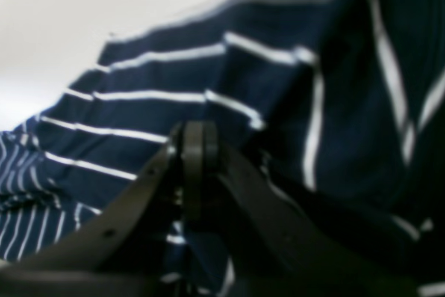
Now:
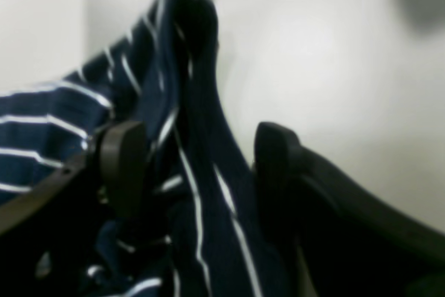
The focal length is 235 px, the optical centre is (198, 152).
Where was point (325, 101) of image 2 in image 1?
out of view
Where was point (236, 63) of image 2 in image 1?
out of view
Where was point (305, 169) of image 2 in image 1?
on the gripper
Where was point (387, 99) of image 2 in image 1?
out of view
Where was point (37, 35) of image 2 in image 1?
out of view
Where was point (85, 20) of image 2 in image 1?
out of view
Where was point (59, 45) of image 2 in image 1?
out of view
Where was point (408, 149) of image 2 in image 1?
out of view
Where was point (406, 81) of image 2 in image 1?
out of view
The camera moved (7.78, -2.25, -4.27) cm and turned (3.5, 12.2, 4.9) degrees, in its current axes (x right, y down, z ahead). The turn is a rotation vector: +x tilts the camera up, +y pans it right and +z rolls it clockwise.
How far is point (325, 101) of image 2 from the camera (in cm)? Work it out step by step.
Match in image 1: out of view, so can't triangulate
Estimated depth ≈ 12.5 cm
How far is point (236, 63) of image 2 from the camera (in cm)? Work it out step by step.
Match in image 1: out of view, so can't triangulate
Estimated depth ≈ 14.3 cm
